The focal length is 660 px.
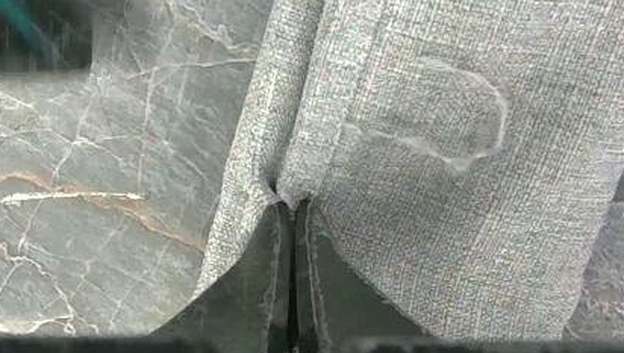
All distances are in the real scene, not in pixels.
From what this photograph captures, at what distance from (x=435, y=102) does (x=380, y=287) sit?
0.04 meters

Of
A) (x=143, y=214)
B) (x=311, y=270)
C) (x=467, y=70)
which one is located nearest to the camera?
(x=311, y=270)

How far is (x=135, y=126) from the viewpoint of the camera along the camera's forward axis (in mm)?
153

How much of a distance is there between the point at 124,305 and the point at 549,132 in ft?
0.35

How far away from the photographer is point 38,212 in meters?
0.16

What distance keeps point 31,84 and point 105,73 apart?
18 millimetres

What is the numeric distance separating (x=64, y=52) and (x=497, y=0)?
0.284 ft

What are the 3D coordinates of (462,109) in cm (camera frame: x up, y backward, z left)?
(1.4, -14.0, -3.2)

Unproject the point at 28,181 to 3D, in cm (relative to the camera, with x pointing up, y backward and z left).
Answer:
(-0.1, -15.5, 6.8)

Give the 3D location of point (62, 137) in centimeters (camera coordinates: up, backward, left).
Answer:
(0.9, -15.3, 5.9)

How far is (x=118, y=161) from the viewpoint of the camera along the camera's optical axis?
0.508 ft

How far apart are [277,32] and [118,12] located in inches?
1.45

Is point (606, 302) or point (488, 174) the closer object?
point (488, 174)

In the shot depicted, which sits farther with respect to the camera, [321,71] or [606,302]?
[606,302]

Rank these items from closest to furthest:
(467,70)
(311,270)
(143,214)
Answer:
(311,270) → (467,70) → (143,214)

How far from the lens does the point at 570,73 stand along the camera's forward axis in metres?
0.14

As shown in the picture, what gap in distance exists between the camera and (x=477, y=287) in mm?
152

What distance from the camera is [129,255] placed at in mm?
160

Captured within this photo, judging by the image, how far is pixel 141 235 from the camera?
0.16 metres

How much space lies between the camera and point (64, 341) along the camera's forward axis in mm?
35

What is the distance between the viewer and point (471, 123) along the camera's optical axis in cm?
14.1

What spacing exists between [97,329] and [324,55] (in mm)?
89

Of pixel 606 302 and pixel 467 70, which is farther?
pixel 606 302
